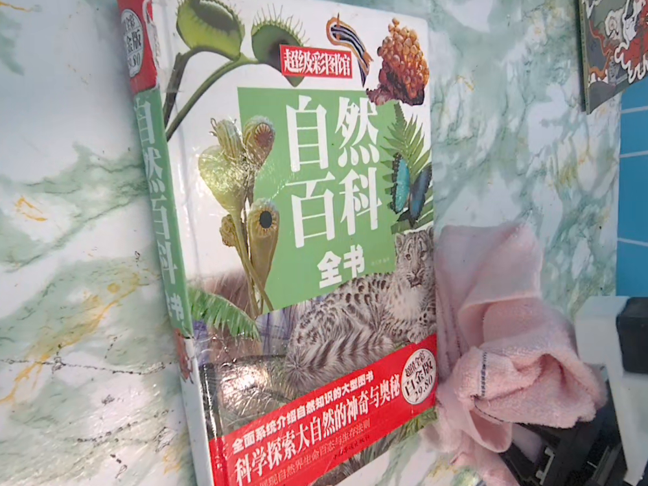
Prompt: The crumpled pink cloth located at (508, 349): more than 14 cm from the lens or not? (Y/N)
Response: Y

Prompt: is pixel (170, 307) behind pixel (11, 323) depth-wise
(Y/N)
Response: Y

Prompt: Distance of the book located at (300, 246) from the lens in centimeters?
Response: 23.1 cm

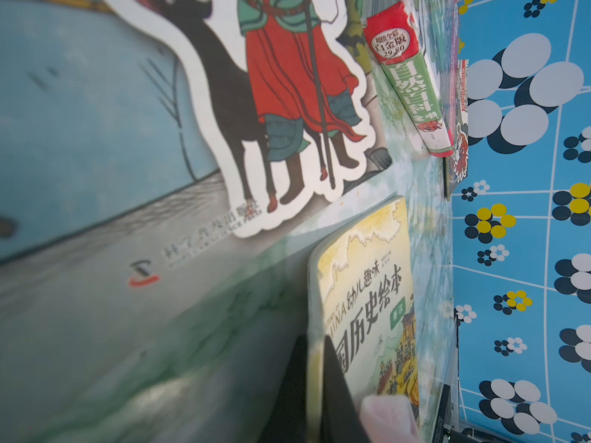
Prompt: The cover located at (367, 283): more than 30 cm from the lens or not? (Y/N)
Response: N

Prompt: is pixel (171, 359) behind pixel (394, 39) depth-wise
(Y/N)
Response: N

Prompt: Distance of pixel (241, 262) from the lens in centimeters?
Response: 7.8 cm

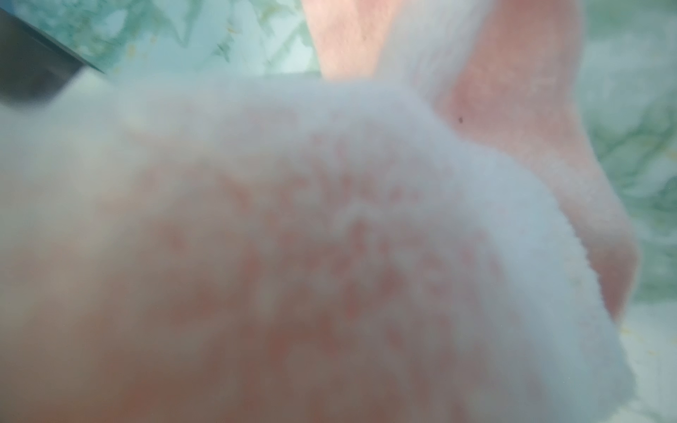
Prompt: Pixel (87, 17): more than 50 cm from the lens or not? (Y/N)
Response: N

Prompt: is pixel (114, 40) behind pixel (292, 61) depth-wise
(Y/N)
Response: Y

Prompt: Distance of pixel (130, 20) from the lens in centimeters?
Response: 22.3 cm

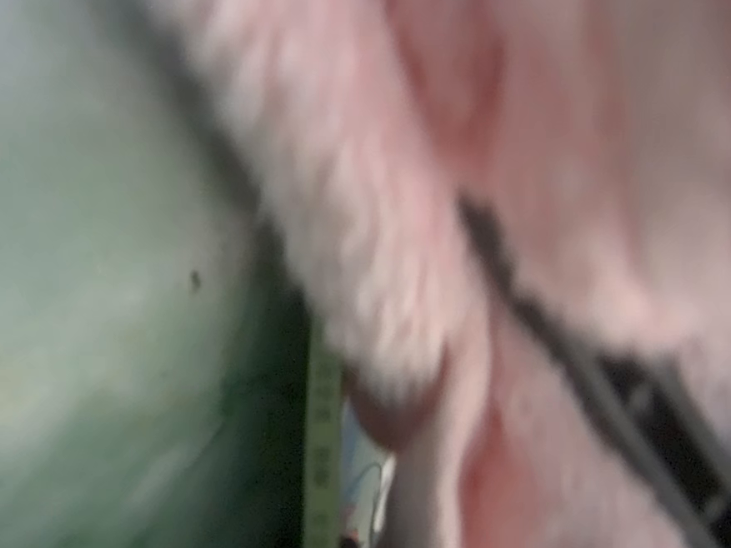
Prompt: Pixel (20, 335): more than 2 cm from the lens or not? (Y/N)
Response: Y

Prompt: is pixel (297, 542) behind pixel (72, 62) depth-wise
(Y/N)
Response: Y

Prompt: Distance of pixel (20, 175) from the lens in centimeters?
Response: 3.6 cm

